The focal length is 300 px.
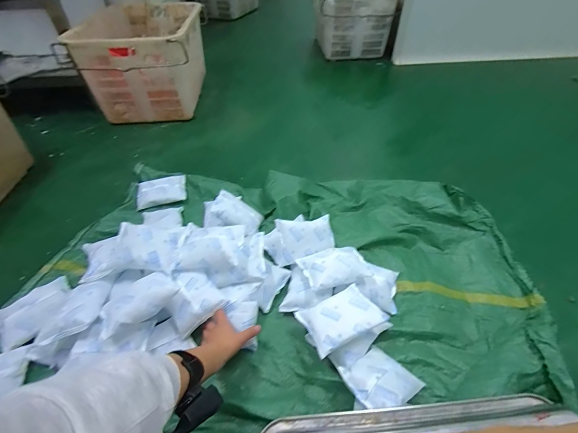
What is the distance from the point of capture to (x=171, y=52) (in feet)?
3.959

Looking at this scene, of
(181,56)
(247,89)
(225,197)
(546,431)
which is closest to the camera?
(546,431)

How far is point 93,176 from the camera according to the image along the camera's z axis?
104.8 centimetres

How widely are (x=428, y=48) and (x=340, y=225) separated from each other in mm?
1576

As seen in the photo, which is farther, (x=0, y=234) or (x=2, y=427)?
(x=0, y=234)

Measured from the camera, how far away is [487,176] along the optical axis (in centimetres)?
103.8

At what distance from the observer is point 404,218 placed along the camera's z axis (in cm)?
84.0

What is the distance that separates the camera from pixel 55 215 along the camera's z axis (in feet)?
2.980

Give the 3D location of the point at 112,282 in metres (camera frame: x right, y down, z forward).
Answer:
(-0.385, 0.143, 0.645)

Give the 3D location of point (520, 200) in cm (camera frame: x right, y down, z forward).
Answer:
(74.1, -5.3, 95.1)

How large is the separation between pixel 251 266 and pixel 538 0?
2068mm

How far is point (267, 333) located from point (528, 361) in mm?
512

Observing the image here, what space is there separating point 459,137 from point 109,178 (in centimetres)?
140.8

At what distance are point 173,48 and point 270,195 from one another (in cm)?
80.8

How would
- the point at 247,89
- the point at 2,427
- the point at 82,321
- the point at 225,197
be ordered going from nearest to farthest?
the point at 2,427
the point at 82,321
the point at 225,197
the point at 247,89

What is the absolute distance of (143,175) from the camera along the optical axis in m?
0.975

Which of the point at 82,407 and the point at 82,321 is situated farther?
the point at 82,321

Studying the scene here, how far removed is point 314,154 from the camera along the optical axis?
125.5 cm

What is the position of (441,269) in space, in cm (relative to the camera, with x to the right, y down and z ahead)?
(40.2, 14.0, 78.1)

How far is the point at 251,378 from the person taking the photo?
0.609 m

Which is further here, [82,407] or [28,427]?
[82,407]

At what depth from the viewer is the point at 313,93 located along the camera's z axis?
1.592m

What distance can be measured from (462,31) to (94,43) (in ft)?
6.169
